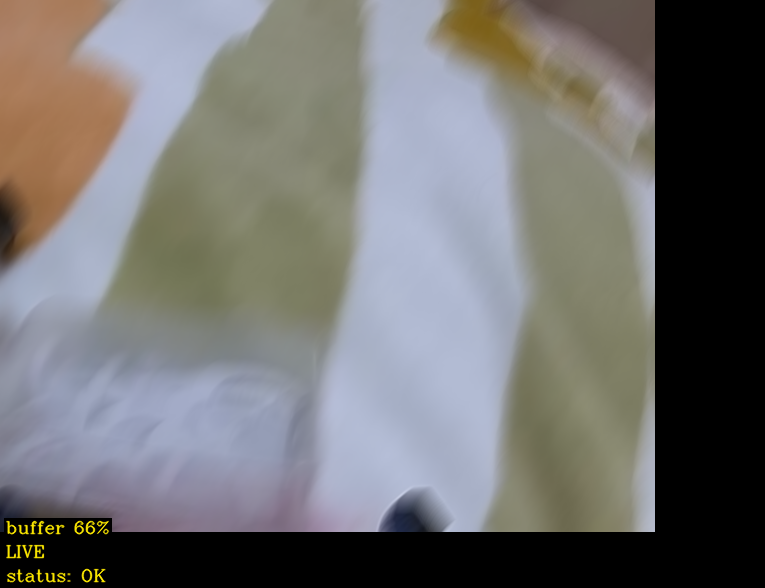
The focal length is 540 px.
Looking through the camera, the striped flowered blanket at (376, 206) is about 19 cm away.
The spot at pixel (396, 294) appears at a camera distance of 18 cm.
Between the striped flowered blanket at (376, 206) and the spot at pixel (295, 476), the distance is 11 cm.
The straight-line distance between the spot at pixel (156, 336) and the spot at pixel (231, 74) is 13 cm.
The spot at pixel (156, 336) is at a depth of 14 cm.
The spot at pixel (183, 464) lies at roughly 11 cm from the camera.
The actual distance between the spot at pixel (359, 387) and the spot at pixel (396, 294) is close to 3 cm.
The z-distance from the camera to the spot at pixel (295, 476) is 11 cm.
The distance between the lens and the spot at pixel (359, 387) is 16 cm.
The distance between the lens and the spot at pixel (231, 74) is 23 cm.
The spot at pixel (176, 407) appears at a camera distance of 12 cm.
